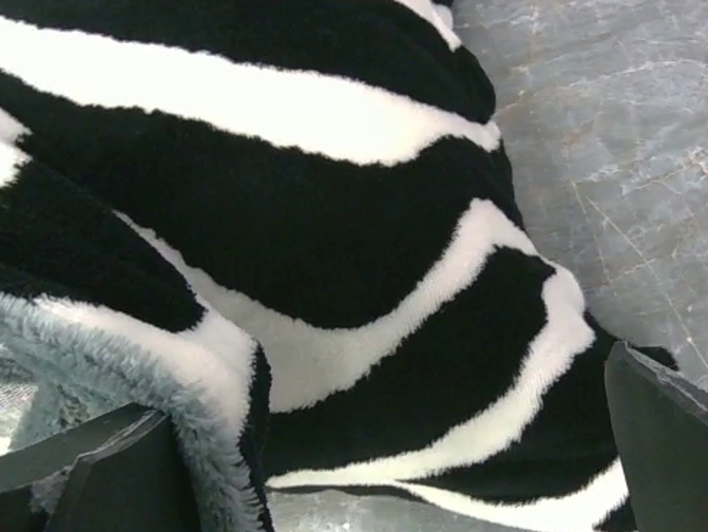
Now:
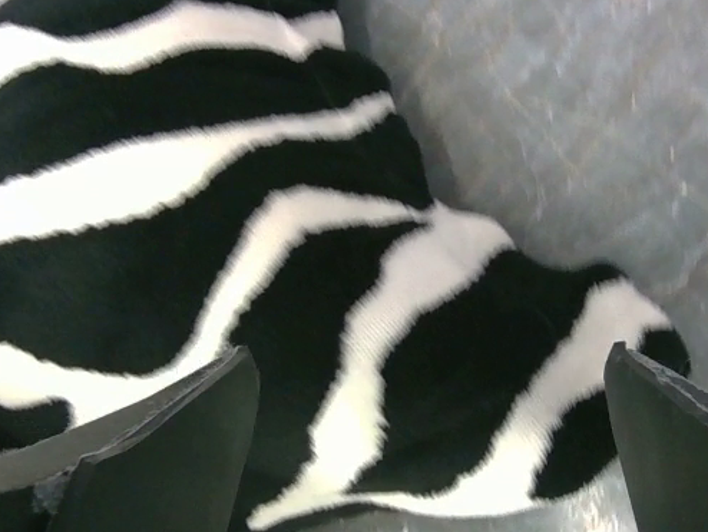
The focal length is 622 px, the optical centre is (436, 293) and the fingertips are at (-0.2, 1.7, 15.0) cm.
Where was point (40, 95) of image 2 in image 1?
out of view
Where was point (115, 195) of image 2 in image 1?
[321, 125]
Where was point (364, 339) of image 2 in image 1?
[539, 367]
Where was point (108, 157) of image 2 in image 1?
[324, 87]
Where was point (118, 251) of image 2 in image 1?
[324, 188]
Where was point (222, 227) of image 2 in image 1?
[435, 210]
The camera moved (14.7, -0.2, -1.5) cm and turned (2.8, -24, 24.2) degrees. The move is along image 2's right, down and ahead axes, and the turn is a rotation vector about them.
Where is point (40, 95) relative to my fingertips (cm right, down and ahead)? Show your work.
Same point in image 1: out of view, so can't triangulate
Estimated depth ≈ 24.2 cm
Right of the camera ≈ -15.6 cm
Down from the camera ≈ -7.8 cm
Offset = (right, down, depth) − fingertips = (-15.6, -7.8, 24.2) − (-0.2, 1.7, 15.0) = (-15.4, -9.5, 9.2) cm
Between the fingers? no
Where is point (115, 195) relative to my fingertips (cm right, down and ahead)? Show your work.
Same point in image 1: (321, 125)
Lens distortion: small
With the camera's turn undone = (321, 125) rotated by (-2.8, 24, -24.2) degrees = (525, 164)
Shift in x = 525 − 115 = 410 px
Pixels from centre = 525 − 436 = 89 px
Depth = (focal length × move right − pixels from centre × move ahead) / shift = (622 × 14.7 − 89 × (-1.5)) / 410 = (9143.4 − (-133.5)) / 410 = 9276.9 / 410 = 22.6 cm
Right of the camera = (x − centre x) × depth / focal length = (115 − 436) × 22.6 / 622 = -11.7 cm
Down from the camera = (y − centre y) × depth / focal length = (195 − 293) × 22.6 / 622 = -3.6 cm
Offset = (right, down, depth) − fingertips = (-11.7, -3.6, 22.6) − (-0.2, 1.7, 15.0) = (-11.5, -5.3, 7.6) cm
Between the fingers? no
